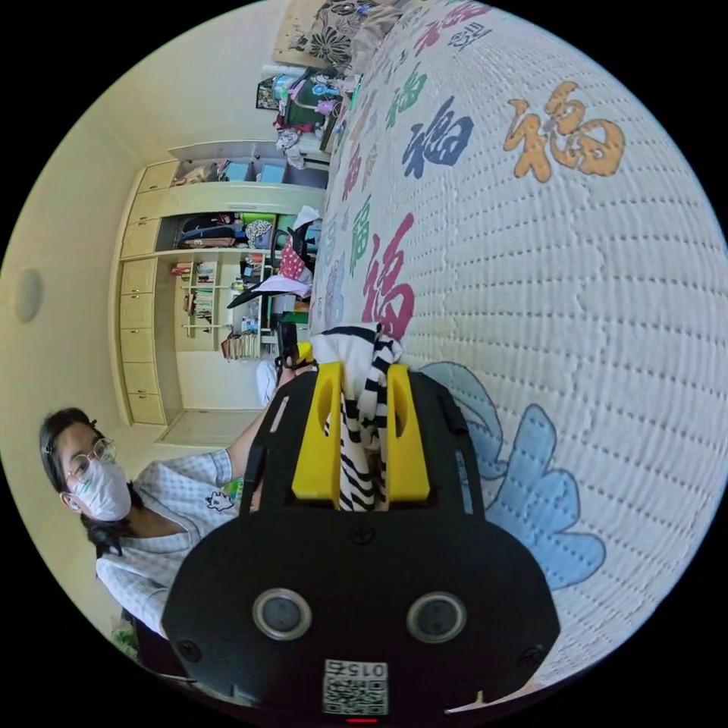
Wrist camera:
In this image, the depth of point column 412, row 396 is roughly 9.5 centimeters.
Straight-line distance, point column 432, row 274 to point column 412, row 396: 8.0 centimeters.
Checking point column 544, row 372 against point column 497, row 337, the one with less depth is point column 544, row 372.
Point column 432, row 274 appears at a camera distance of 12.3 centimeters.
